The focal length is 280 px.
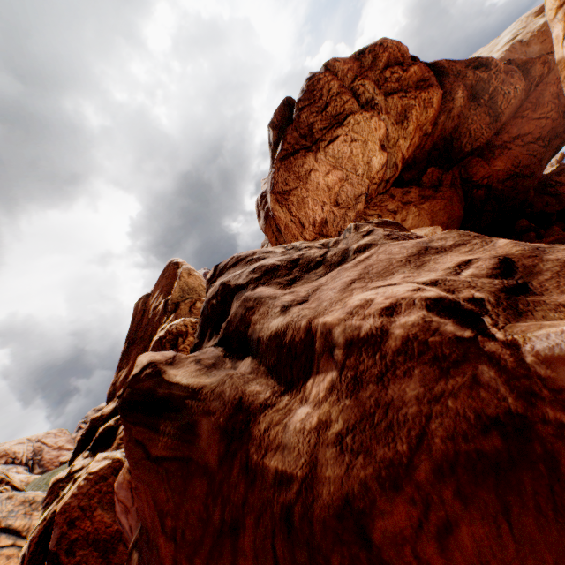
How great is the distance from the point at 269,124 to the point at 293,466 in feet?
117

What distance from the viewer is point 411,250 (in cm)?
738

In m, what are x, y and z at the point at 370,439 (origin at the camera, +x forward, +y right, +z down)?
(3.96, 1.23, 2.19)

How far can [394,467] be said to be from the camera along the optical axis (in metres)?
3.61

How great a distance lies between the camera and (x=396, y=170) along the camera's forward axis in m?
29.5

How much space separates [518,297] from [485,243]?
9.92 feet

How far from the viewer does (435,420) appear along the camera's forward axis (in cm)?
356

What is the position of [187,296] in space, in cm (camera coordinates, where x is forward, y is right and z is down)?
(2464, -828, 119)

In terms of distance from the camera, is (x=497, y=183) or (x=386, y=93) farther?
(x=497, y=183)

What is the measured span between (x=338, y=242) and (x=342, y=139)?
58.8 ft

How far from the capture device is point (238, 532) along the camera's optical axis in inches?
204

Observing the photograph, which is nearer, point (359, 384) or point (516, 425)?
point (516, 425)

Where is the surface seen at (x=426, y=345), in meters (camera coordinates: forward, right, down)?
(4.06, 2.07, 0.91)

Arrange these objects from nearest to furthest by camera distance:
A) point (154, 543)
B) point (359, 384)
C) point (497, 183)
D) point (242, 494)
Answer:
point (359, 384)
point (242, 494)
point (154, 543)
point (497, 183)

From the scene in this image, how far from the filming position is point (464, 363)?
3.71 meters

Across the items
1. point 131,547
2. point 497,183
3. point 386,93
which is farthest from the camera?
point 497,183

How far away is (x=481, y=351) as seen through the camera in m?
3.67

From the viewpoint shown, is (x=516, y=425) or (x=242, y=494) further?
(x=242, y=494)

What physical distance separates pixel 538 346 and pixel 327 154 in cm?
2777

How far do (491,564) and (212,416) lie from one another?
4901mm

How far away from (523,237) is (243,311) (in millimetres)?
41900

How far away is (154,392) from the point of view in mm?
7574

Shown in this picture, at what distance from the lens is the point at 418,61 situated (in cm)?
2911
